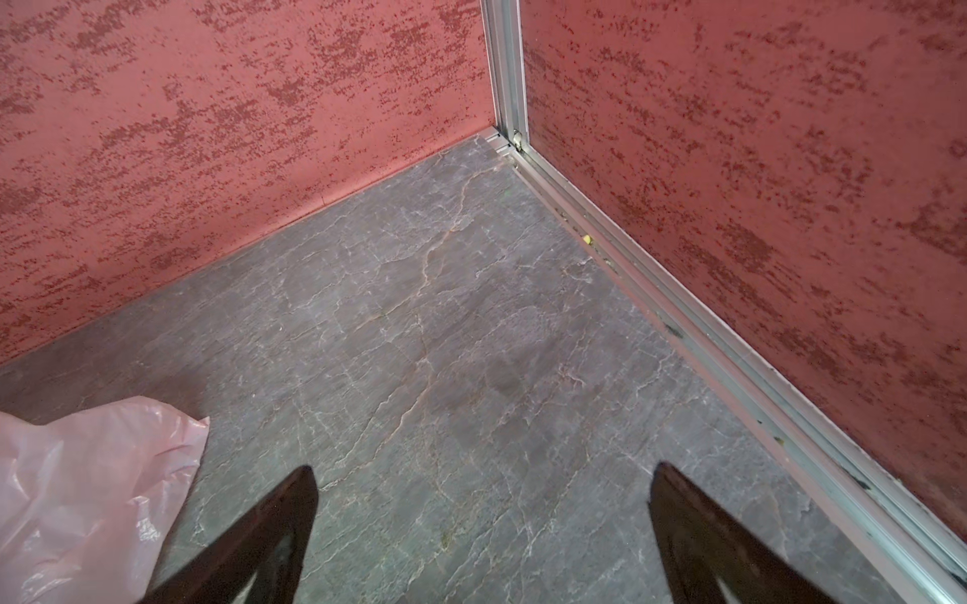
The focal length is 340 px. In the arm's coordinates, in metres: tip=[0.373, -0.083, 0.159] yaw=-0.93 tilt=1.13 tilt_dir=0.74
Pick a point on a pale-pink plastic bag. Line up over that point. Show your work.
Pale-pink plastic bag: pixel (95, 472)
Where the gripper would land: (524, 531)
Gap right in the picture ≈ -0.265 m
Gap up in the picture ≈ 0.031 m
Picture right, in the arm's axes = (cos(yaw), sin(yaw)) = (cos(-0.93), sin(-0.93)) = (0.598, -0.802)
Picture up, in the arm's axes = (-sin(yaw), cos(yaw)) = (0.802, 0.598)
Move = gap right · picture right + gap up · picture up = -0.265 · (0.598, -0.802) + 0.031 · (0.802, 0.598) = (-0.134, 0.231) m
New position = tip + move = (0.373, -0.083) + (-0.134, 0.231) = (0.239, 0.148) m
Length of the move = √((-0.134)² + 0.231²) = 0.267 m
Lined up before the move (within 0.02 m)? 0.267 ≥ 0.02, so no
